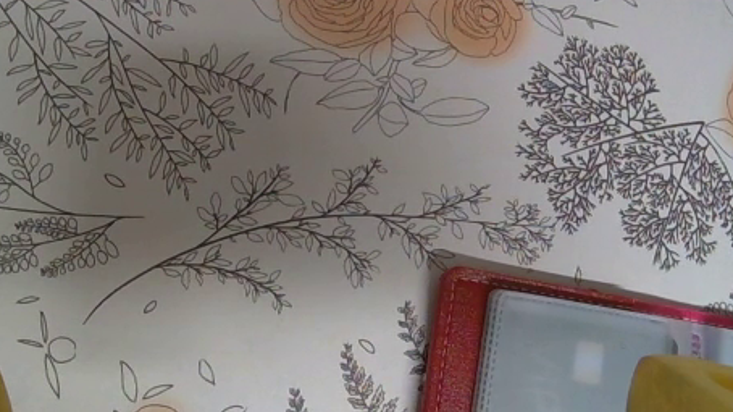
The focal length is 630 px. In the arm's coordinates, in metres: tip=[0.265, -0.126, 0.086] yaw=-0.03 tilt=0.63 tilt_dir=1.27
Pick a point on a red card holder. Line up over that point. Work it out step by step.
Red card holder: pixel (454, 354)
Where the gripper would land: (263, 331)
Error right in the image ~ 0.049 m
Error up in the image ~ -0.007 m
Image right, in the arm's axes = (cos(yaw), sin(yaw)) = (cos(-0.03), sin(-0.03)) = (1.000, -0.030)
Image up, in the arm's axes = (-sin(yaw), cos(yaw)) = (0.030, 1.000)
Move = error right * image right + error up * image up = 0.049 * (1.000, -0.030) + (-0.007) * (0.030, 1.000) = (0.049, -0.008) m
Target = tip + move = (0.265, -0.126) + (0.049, -0.008) = (0.314, -0.134) m
Distance to move = sqrt(0.049**2 + (-0.008)**2) = 0.050 m
Lined up before the move (within 0.02 m)? 0.050 >= 0.02, so no
